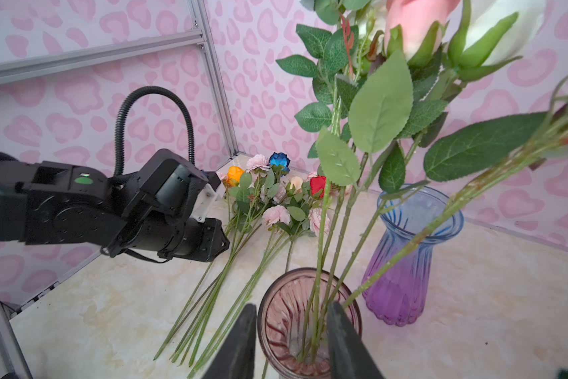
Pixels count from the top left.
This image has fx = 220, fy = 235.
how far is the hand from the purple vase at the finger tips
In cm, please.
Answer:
approximately 32.1 cm
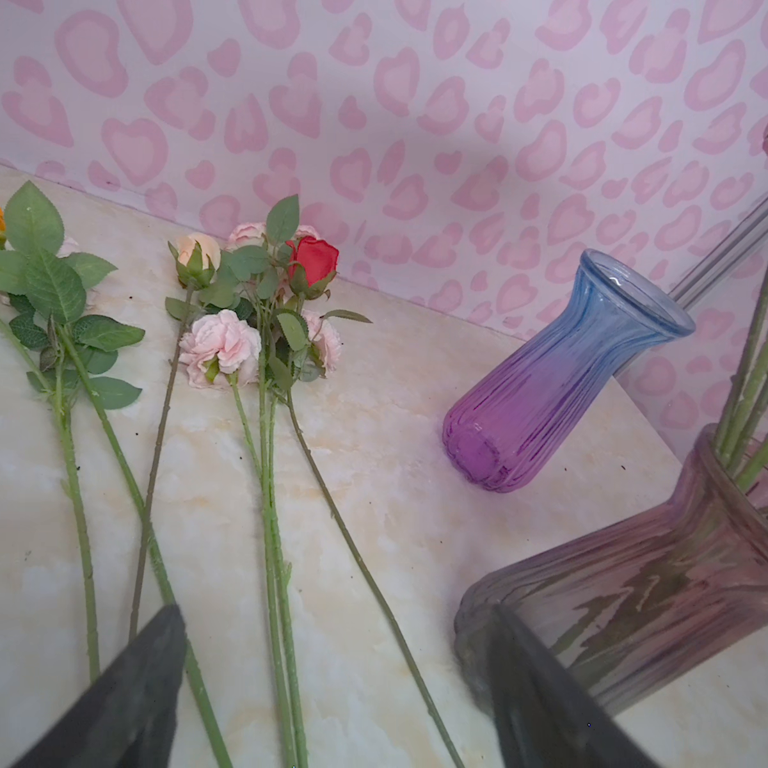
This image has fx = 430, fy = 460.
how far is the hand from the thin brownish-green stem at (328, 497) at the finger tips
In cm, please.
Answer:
approximately 27.0 cm
